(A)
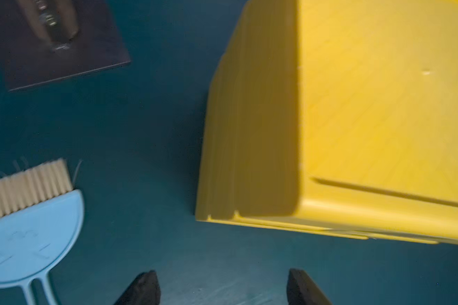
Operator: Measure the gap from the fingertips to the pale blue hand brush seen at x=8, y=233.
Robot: 26.4 centimeters
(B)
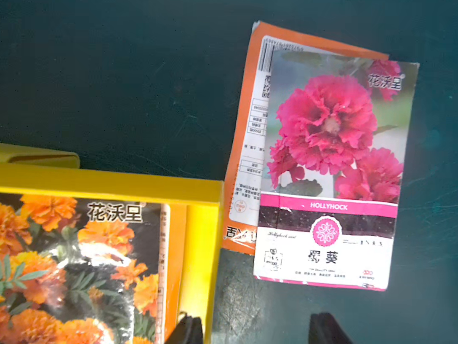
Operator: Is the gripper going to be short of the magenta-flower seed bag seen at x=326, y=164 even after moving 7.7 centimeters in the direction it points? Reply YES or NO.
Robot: YES
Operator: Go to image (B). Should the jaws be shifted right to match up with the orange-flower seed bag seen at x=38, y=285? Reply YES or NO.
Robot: NO
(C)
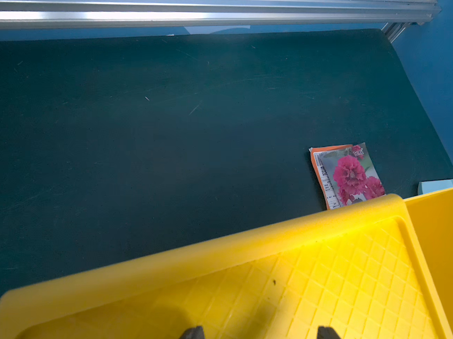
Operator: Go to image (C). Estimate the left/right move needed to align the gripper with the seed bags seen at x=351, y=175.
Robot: right by 16.4 centimeters
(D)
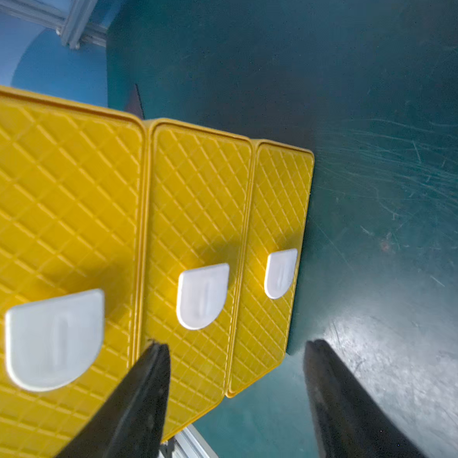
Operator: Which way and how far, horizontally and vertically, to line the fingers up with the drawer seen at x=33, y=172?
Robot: left by 8.2 centimeters, then up by 5.5 centimeters
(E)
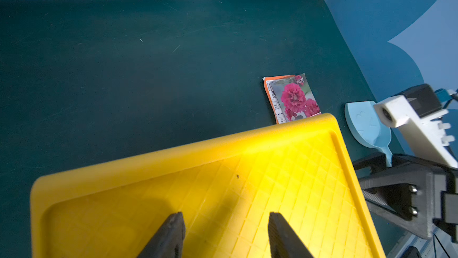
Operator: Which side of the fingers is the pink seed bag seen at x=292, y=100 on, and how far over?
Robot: right by 15.7 centimeters
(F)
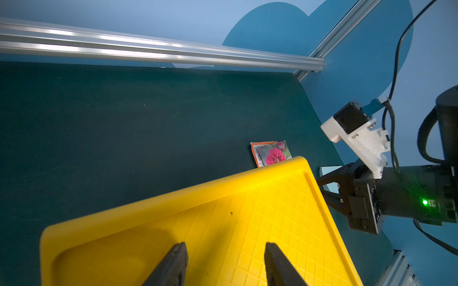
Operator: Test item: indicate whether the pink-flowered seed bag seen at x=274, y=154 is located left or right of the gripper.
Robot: right
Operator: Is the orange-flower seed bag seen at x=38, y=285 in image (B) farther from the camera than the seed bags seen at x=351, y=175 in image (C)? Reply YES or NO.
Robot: NO
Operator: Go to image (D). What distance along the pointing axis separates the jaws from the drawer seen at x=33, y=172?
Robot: 3.6 centimeters
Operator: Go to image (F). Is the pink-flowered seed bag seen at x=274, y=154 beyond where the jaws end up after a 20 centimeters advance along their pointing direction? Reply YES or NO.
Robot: YES
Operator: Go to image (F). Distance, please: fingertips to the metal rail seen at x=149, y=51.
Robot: 37.6 centimeters
